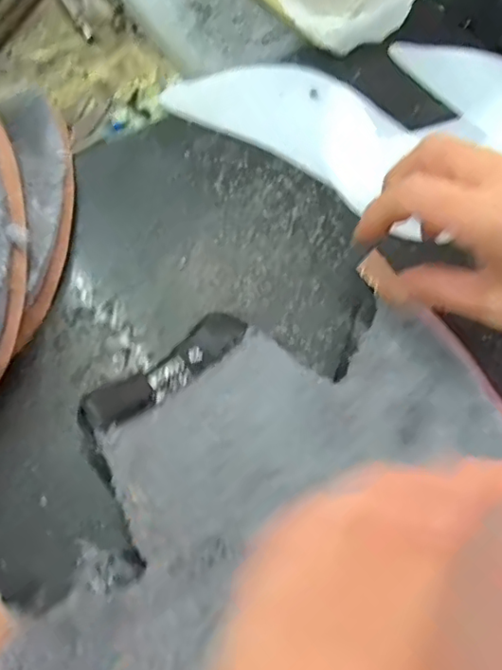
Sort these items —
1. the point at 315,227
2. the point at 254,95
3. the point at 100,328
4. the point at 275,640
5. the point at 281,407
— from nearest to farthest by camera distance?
1. the point at 275,640
2. the point at 281,407
3. the point at 100,328
4. the point at 315,227
5. the point at 254,95

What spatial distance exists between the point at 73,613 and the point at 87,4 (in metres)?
0.396

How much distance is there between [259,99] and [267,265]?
0.117 m

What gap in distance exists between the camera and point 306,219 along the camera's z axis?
1.088 ft

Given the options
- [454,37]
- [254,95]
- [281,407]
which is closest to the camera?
[281,407]

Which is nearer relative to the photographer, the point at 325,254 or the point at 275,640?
the point at 275,640

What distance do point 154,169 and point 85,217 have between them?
0.171 feet

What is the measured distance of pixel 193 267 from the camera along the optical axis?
315mm

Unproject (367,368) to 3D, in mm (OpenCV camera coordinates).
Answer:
(56, 16, 279)

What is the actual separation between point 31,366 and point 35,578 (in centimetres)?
9.4

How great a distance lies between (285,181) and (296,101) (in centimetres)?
6.2

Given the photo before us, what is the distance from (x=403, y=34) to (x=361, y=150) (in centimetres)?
11.8

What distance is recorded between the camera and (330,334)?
30.0 centimetres

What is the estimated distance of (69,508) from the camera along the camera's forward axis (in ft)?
0.836

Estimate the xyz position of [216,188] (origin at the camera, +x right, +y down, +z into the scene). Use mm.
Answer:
(-20, -85, 339)

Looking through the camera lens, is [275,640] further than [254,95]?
No

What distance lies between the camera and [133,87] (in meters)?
0.405

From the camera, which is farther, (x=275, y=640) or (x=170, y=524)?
(x=170, y=524)

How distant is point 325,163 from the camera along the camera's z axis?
0.349m

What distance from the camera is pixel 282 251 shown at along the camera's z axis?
0.322 metres

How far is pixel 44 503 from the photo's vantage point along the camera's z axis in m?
0.256

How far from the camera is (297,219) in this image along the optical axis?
33.1cm

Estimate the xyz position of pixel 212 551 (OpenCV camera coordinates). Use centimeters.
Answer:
(-1.5, 8.6, 23.5)
